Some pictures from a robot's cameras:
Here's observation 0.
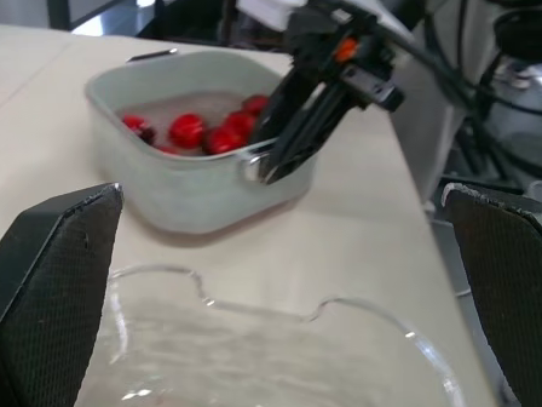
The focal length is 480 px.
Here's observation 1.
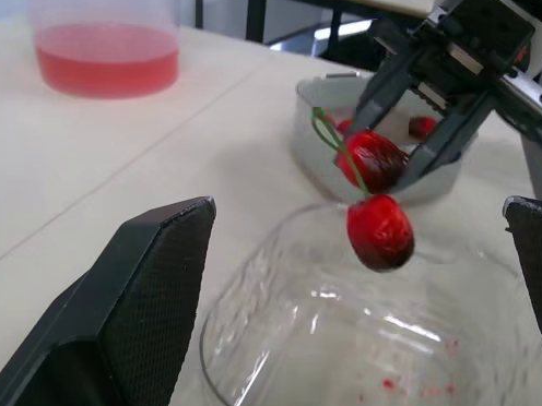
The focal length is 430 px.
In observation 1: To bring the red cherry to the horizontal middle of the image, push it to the left.
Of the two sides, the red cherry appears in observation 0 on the left.
